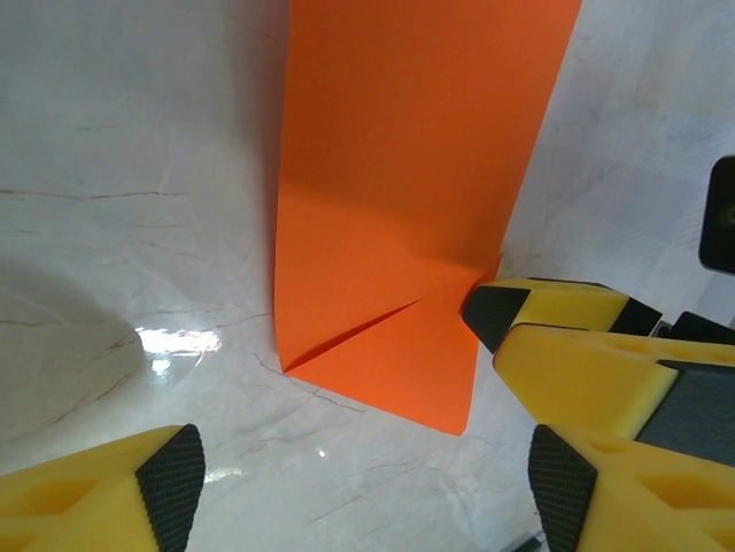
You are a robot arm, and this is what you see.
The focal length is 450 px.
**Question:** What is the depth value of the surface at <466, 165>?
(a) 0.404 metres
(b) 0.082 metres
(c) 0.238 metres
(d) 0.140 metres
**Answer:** d

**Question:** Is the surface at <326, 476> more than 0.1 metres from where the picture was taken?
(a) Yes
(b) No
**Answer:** a

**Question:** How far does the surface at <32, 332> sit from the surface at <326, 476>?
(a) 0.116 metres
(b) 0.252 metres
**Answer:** a

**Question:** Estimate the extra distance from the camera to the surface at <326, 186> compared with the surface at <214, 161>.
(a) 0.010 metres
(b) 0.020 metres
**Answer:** b

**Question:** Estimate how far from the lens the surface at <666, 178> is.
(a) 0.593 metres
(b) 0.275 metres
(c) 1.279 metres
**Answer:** b

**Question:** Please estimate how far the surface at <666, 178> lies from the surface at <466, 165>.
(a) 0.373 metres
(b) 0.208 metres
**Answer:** b

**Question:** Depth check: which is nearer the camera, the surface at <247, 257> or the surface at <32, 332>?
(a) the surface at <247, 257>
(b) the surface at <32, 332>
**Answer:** b

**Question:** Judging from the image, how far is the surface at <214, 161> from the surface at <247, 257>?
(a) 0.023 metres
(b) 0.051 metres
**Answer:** a

